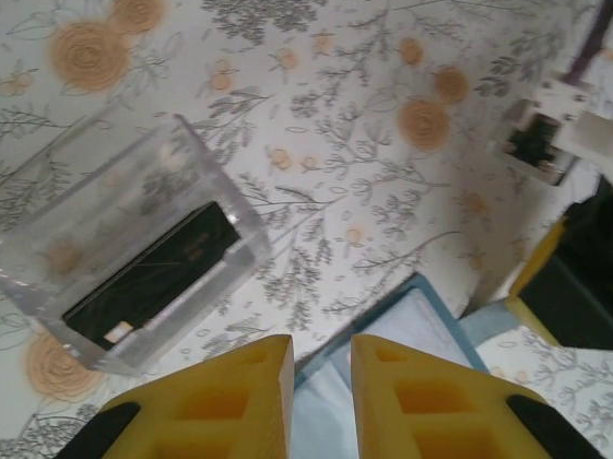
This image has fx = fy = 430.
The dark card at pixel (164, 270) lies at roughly 0.205 meters from the camera.
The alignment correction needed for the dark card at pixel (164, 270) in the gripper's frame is 0.075 meters to the left and 0.049 meters down.
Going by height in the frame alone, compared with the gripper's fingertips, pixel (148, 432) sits lower.
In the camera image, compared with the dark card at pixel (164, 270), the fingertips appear lower.
